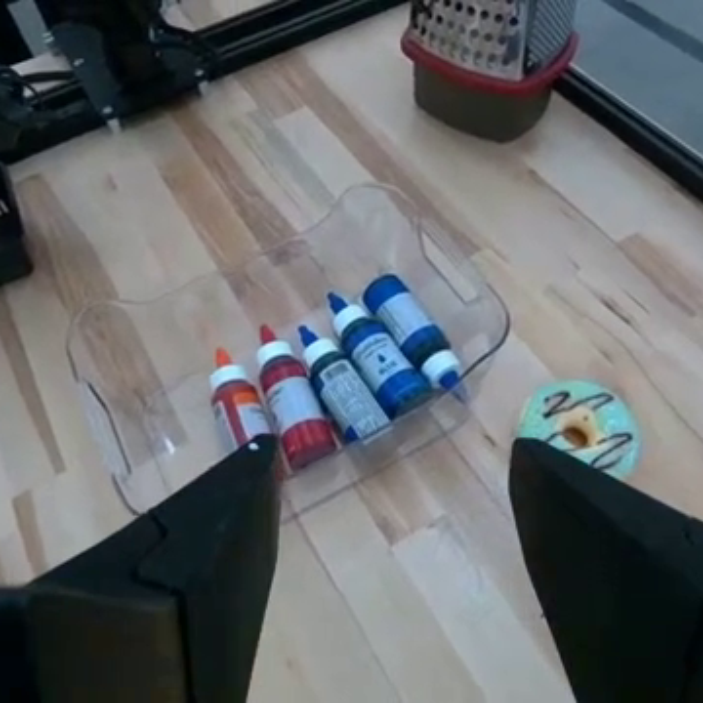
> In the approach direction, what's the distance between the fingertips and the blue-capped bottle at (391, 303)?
14.9 in.
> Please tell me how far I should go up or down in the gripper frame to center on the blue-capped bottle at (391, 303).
Down by 3.2 in.
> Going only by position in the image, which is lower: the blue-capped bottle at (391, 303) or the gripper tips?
The gripper tips.
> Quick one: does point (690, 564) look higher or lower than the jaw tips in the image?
Lower.
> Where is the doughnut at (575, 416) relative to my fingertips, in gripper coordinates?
Right by 6.0 in, down by 5.5 in, forward by 11.8 in.
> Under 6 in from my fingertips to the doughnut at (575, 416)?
Nope.
